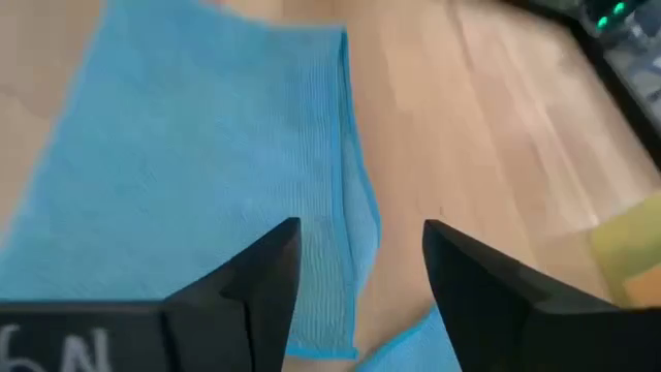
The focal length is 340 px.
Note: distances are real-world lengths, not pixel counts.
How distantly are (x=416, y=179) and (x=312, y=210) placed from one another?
85 mm

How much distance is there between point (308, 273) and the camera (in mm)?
174

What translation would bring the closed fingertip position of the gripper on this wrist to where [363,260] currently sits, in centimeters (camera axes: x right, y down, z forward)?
(0.7, 2.4, 7.9)

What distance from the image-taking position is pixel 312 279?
17.3 centimetres

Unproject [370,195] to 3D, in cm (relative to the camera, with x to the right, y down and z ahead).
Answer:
(2.4, 0.7, 20.8)

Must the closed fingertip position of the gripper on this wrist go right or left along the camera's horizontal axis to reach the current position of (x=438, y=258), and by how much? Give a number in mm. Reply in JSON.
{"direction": "right", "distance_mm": 19}

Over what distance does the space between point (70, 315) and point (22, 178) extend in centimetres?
16.1

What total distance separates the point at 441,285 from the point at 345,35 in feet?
0.802

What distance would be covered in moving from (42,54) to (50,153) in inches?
2.57

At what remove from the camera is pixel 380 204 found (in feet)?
0.700

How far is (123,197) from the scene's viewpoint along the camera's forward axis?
160mm

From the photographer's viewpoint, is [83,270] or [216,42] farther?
[216,42]

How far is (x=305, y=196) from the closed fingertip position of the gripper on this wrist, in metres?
0.092

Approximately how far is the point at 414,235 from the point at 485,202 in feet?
0.249

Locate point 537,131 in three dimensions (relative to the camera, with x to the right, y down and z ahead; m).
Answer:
(0.202, -0.053, 0.326)

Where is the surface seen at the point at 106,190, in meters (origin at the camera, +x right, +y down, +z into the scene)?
(-0.108, 0.003, 0.159)

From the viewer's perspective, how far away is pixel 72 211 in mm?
149

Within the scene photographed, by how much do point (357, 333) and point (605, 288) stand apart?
0.690 ft

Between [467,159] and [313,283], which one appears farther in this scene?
[467,159]

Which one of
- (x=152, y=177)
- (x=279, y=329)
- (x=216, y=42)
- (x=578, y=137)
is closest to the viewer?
(x=279, y=329)

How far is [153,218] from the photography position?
160 mm

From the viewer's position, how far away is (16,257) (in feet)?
0.439

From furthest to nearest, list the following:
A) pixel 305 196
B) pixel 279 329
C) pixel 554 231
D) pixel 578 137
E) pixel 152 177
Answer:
1. pixel 578 137
2. pixel 554 231
3. pixel 305 196
4. pixel 152 177
5. pixel 279 329

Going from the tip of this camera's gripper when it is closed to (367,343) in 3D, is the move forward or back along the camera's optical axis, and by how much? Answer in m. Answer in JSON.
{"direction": "forward", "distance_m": 0.058}

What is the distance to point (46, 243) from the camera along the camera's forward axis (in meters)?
0.140

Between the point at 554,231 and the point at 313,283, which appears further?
the point at 554,231

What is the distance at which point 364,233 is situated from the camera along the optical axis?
196 millimetres
